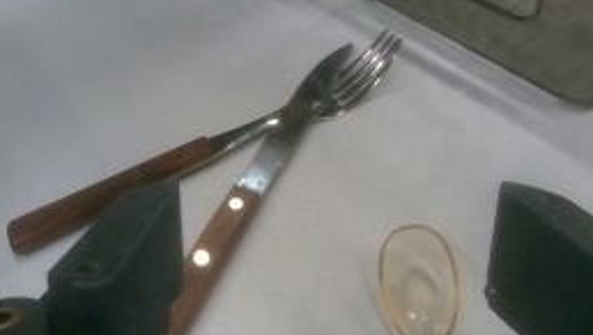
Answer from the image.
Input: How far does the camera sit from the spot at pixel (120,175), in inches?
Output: 9.0 in
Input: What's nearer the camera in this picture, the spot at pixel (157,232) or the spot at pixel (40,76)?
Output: the spot at pixel (157,232)
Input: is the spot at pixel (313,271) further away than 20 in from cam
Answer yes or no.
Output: no
